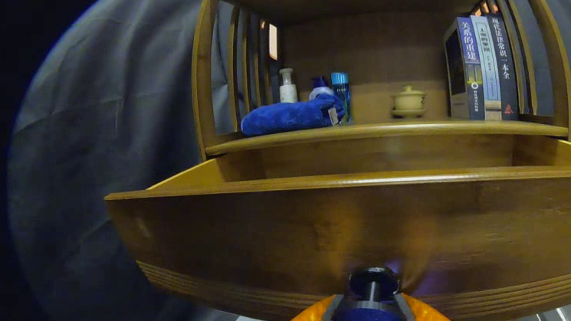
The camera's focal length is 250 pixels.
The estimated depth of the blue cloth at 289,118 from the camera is 44.9 centimeters.
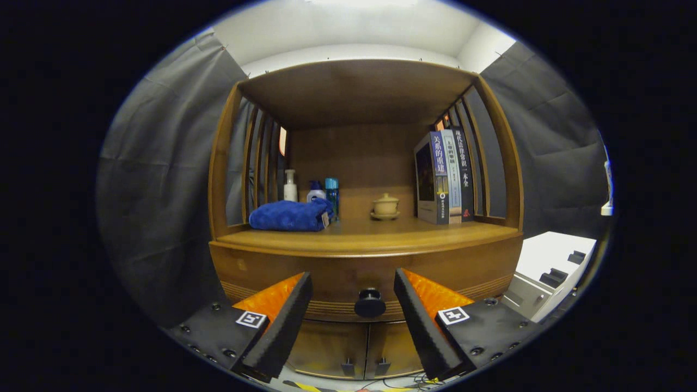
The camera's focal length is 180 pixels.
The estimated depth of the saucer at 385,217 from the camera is 47.4 centimeters.
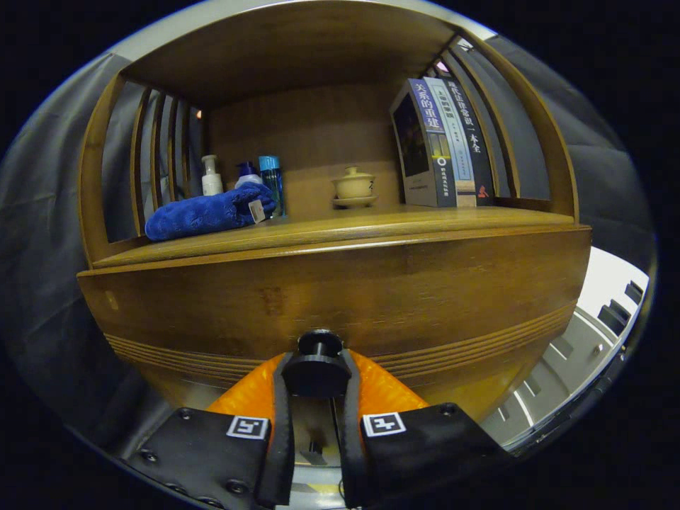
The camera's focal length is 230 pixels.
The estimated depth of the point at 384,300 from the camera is 13.6 centimeters.
